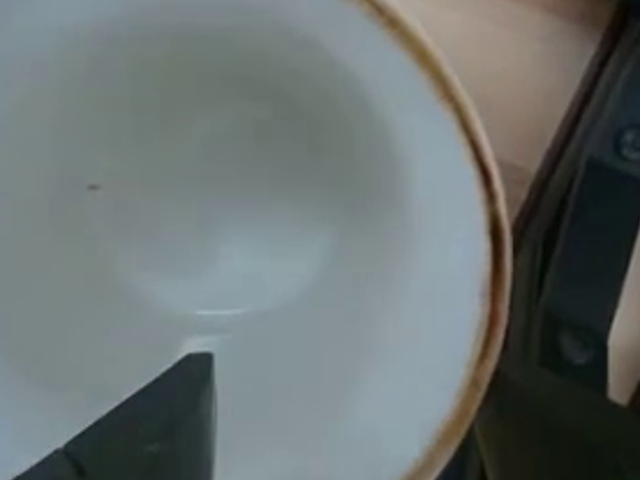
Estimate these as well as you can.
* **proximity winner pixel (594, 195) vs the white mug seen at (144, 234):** The white mug seen at (144, 234)
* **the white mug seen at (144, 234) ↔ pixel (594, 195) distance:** 4 inches
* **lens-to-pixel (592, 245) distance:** 7 inches
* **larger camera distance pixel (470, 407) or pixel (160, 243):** Pixel (160, 243)
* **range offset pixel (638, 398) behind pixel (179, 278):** 2 inches
